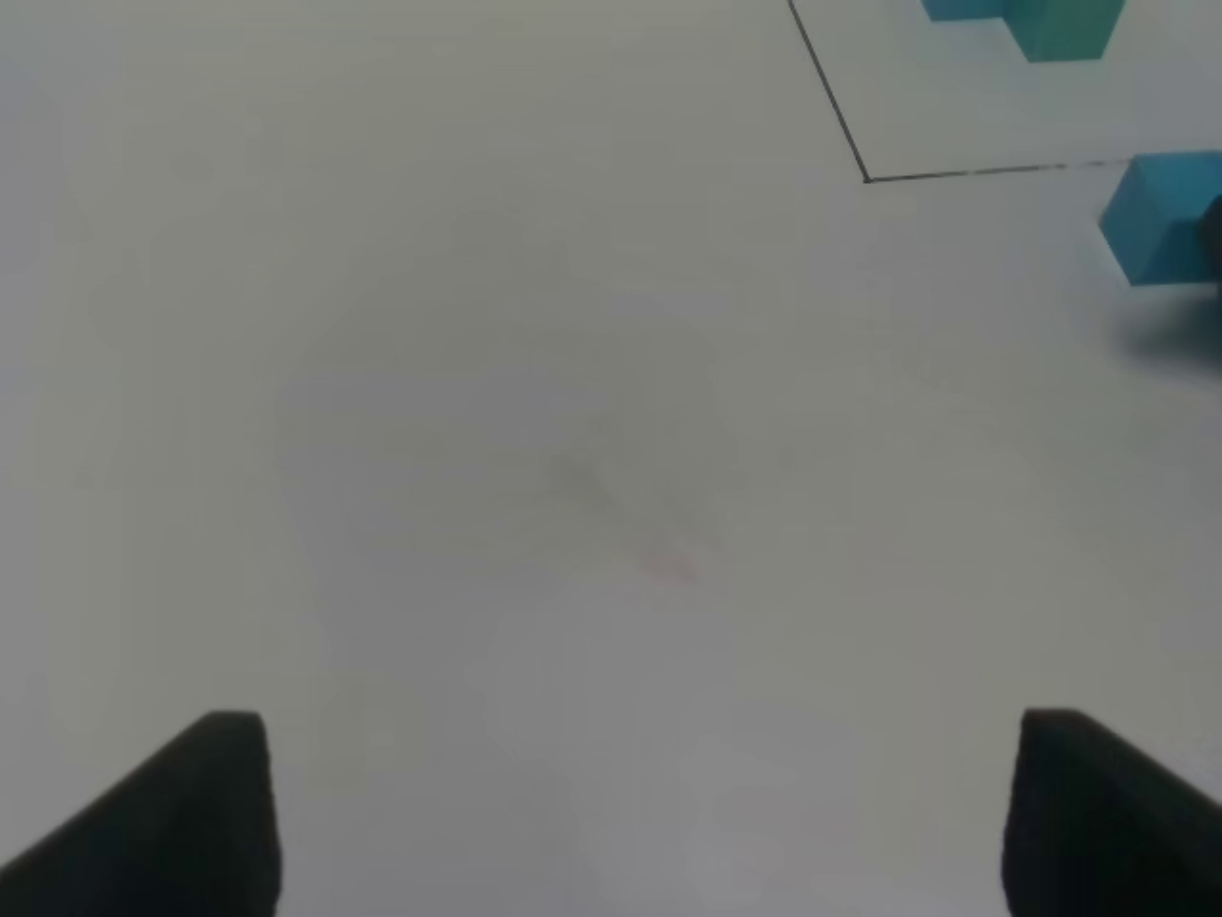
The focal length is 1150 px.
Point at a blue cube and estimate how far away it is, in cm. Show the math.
Position in the image: (1165, 214)
Endpoints: (1160, 153), (1160, 283)
Size in the image = 283 - 153 = 130 px
Physical size ≈ 5.5 cm
Depth = focal length * physical size / size in the image = 1150 * 5.5 / 130 = 48.7 cm
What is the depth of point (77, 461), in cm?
40.2
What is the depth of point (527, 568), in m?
0.395
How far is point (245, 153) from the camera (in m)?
0.499
